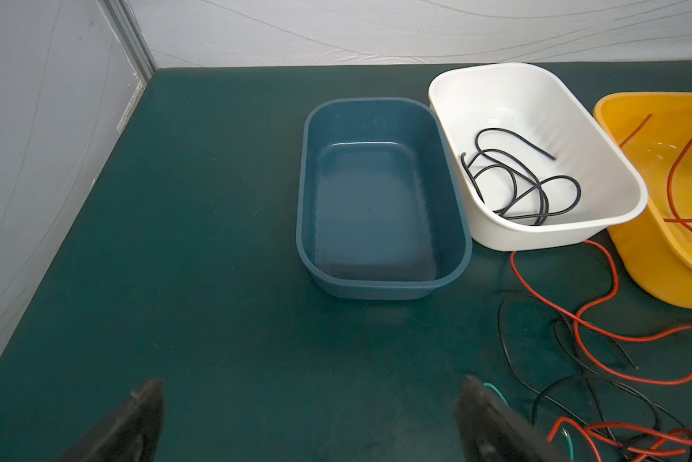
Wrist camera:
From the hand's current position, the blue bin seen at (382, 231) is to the right.
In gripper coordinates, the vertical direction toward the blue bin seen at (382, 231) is down.
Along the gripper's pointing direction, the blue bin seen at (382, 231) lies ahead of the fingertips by 25.2 centimeters.
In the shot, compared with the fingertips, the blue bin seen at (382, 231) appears higher.
